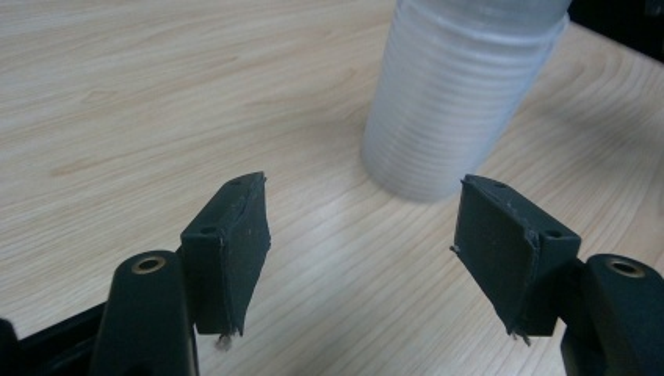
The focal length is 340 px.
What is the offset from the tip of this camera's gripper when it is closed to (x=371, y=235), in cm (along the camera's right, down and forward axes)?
(1.1, 1.7, 6.5)

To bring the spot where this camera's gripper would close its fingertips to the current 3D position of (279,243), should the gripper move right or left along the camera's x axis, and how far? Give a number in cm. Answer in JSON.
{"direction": "left", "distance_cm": 3.6}

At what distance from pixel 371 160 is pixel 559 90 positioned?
221 millimetres

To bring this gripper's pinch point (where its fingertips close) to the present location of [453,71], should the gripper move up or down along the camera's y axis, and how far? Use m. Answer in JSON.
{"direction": "up", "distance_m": 0.055}

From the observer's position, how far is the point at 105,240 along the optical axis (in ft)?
0.52

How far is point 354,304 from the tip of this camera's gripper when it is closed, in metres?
0.06

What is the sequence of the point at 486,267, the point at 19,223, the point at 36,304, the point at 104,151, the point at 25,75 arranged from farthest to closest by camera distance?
the point at 25,75 → the point at 104,151 → the point at 19,223 → the point at 36,304 → the point at 486,267

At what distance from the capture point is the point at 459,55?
0.434ft

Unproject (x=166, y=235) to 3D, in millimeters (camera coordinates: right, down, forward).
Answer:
(-80, 23, 164)

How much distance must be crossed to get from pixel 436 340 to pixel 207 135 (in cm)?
17.1

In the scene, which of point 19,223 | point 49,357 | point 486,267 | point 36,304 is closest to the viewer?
point 49,357

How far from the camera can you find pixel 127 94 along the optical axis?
0.23m

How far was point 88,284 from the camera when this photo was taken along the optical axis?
5.69 inches

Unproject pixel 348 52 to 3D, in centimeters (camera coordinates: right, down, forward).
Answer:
(1.4, -12.0, 29.9)

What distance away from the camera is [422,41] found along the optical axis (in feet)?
0.45

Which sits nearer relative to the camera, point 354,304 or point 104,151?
point 354,304

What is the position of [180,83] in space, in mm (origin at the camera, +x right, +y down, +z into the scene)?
(-108, -75, 242)

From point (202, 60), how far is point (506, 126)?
239 millimetres

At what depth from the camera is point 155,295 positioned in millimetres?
59

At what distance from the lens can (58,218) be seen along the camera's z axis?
0.534 ft

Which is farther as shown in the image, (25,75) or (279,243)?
(25,75)

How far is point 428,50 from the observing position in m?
0.14

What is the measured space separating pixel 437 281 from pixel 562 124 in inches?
7.59

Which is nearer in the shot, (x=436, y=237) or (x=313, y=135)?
(x=436, y=237)

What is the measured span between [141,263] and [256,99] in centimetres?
18.9

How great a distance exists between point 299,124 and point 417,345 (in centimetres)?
15.0

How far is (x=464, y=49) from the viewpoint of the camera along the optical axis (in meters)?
0.13
